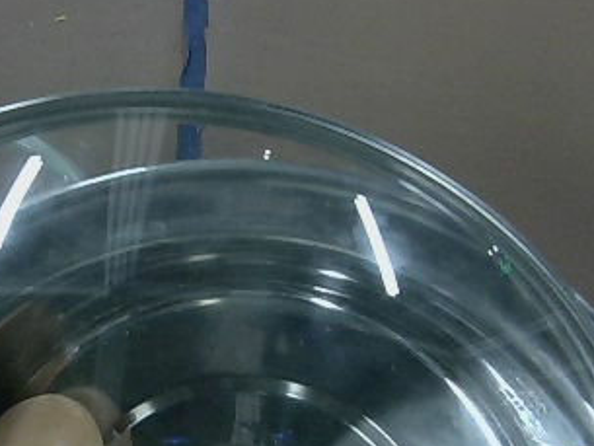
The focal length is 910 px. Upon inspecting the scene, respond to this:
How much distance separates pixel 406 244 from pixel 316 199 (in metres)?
0.025

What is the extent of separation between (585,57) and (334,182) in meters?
0.175

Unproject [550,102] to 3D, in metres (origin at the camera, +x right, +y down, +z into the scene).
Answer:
(0.094, -0.045, 0.357)

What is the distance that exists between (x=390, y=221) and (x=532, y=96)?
15.5cm

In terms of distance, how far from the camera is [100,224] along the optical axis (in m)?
0.230

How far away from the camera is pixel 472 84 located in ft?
1.175

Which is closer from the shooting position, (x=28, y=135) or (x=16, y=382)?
(x=28, y=135)

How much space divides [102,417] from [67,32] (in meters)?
0.163

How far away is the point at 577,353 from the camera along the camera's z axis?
21.5 cm

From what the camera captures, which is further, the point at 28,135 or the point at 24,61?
the point at 24,61

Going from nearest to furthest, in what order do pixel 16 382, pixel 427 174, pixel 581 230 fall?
pixel 427 174
pixel 16 382
pixel 581 230

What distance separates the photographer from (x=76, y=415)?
0.272 meters

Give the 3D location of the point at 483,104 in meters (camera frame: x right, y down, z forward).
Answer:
(0.070, -0.044, 0.357)

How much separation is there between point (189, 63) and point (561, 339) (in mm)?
198

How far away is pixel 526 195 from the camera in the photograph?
352 millimetres

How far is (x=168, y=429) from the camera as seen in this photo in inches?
11.24

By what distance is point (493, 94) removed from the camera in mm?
358

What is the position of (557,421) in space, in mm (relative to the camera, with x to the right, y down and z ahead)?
(65, 50, 231)

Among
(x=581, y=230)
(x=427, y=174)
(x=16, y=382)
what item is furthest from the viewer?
(x=581, y=230)

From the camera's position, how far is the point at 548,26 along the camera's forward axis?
36.2cm

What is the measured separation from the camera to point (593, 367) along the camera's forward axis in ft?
0.701

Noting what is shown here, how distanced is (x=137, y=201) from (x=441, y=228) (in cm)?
7.5
